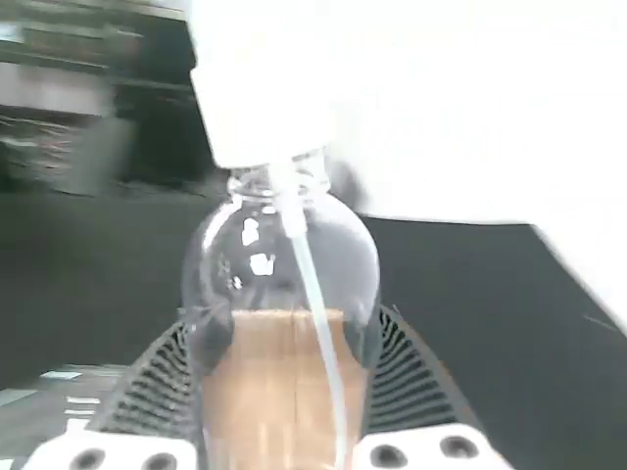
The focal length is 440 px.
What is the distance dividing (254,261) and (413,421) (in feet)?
0.185

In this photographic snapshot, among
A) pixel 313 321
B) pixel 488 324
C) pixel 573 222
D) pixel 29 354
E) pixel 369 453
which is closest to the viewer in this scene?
pixel 369 453

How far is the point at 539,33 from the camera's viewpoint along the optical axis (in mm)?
557

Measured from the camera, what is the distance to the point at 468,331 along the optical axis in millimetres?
404

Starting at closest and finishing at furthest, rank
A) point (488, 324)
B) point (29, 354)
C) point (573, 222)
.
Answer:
point (29, 354) → point (488, 324) → point (573, 222)

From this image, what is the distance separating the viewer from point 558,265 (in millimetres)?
492

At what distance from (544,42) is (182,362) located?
1.977 feet

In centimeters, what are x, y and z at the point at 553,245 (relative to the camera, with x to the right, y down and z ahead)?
(31.6, 1.9, 57.4)

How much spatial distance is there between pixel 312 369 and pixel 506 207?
0.578 meters

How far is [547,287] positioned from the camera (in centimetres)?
46.3

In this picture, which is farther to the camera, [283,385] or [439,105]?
[439,105]

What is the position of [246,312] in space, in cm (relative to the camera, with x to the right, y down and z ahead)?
(-1.7, 2.3, 12.3)

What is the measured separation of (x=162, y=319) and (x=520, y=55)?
21.42 inches

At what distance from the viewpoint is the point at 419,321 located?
404mm

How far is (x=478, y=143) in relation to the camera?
0.654m

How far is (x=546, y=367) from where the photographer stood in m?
0.385

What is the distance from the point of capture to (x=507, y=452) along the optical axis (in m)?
0.319

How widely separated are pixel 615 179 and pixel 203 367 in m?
0.539

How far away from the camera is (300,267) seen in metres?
0.121

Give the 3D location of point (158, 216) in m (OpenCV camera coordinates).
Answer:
(-0.145, -0.013, 0.432)

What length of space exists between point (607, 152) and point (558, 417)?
1.040 ft

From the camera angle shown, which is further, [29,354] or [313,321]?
[29,354]

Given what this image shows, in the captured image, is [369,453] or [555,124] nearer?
[369,453]
